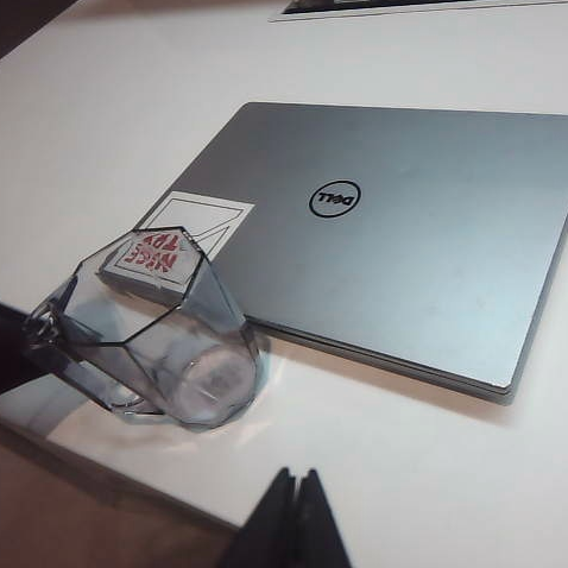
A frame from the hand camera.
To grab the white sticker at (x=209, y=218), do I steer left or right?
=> left
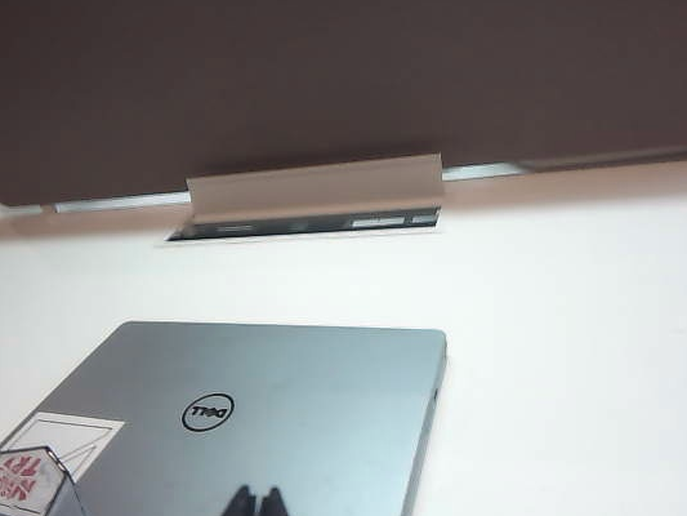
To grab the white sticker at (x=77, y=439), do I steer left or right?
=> left
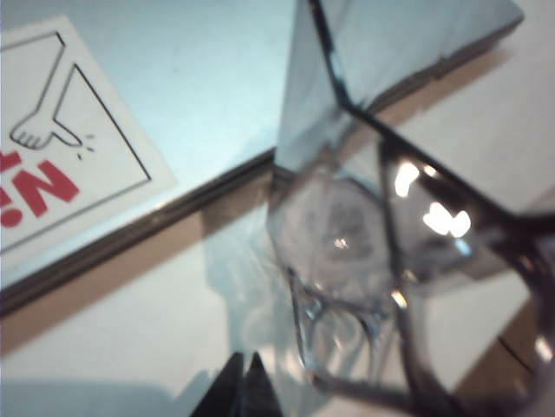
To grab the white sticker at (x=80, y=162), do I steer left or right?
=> left
